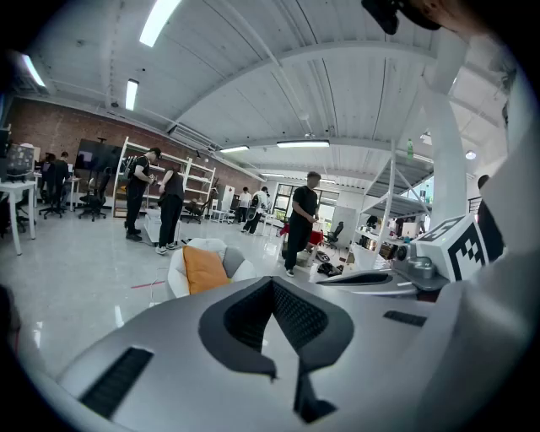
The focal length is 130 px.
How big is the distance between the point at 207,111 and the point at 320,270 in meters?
4.236

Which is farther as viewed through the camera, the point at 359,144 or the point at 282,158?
the point at 282,158

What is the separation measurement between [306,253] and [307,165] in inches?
127.43

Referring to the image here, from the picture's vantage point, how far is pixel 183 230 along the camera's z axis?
2.716 meters

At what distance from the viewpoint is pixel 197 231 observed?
2.971 meters

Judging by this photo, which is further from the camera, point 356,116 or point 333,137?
point 333,137

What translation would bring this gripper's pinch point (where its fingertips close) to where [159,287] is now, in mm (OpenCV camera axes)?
(-1133, 672, 844)

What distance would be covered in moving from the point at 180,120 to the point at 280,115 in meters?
2.528

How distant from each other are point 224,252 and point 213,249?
136 mm

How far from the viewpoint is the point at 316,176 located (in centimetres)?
181.8

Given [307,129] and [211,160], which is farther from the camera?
[211,160]

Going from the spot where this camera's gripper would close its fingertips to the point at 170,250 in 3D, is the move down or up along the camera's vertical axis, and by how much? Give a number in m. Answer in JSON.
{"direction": "down", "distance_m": 0.495}

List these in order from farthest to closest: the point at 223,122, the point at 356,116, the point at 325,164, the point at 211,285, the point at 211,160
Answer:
the point at 211,160 > the point at 325,164 > the point at 223,122 > the point at 356,116 > the point at 211,285

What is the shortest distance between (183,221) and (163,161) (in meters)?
2.065

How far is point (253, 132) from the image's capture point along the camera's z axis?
9.690ft

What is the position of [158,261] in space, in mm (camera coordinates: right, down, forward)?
(-1495, 612, 1321)

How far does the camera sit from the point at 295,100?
1656 mm

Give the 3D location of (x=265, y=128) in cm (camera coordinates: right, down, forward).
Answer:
(-12.2, -210.7, 271.0)

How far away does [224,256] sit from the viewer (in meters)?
1.284

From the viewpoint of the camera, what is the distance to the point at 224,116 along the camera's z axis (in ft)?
7.843

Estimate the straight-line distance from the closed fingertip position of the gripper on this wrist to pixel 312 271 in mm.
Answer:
2569

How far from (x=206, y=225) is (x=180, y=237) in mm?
1422

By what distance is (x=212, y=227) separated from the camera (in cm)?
373.1

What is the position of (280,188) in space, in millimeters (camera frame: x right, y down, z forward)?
(433, -1190, 5389)

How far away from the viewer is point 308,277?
80.68 inches

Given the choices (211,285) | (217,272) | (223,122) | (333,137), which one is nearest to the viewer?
(211,285)

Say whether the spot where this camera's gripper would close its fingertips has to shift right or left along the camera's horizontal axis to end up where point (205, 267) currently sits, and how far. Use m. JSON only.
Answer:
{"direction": "left", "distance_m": 0.531}
